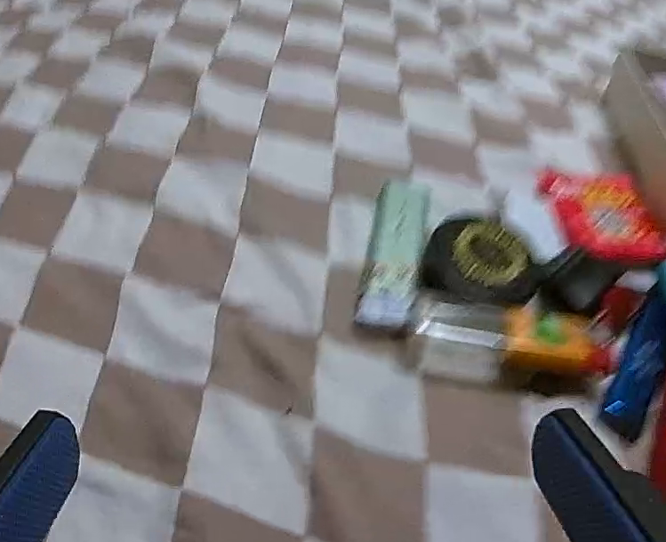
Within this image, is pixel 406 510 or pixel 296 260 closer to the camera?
pixel 406 510

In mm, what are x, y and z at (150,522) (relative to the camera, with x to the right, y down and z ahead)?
(-56, 79, 151)

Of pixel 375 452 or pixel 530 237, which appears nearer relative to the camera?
pixel 375 452

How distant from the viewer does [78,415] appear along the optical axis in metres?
0.170

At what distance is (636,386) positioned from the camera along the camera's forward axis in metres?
0.196

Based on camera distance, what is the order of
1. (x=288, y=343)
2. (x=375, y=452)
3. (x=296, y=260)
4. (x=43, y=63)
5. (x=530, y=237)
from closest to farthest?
(x=375, y=452)
(x=288, y=343)
(x=296, y=260)
(x=530, y=237)
(x=43, y=63)

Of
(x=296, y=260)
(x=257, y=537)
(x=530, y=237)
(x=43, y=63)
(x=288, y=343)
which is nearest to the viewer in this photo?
(x=257, y=537)

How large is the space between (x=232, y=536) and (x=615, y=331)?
179mm

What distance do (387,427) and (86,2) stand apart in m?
0.387

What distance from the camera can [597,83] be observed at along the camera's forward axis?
35.8 cm

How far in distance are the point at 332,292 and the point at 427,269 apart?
0.039m

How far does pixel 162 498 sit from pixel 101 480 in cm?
2.1

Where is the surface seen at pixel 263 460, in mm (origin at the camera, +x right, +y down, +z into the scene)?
(-22, 62, 169)

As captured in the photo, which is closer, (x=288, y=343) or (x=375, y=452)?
(x=375, y=452)

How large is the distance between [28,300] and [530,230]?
22.5 cm

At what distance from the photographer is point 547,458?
0.103 meters

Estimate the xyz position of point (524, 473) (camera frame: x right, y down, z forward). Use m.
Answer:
(0.068, 0.071, 0.175)

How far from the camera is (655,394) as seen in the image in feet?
0.658

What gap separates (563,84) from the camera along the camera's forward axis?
1.152 feet

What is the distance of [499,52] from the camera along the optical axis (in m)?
0.372

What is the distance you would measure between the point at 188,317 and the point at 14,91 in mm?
208

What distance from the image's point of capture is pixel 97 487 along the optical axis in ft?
0.511

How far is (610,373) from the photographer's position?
190 millimetres
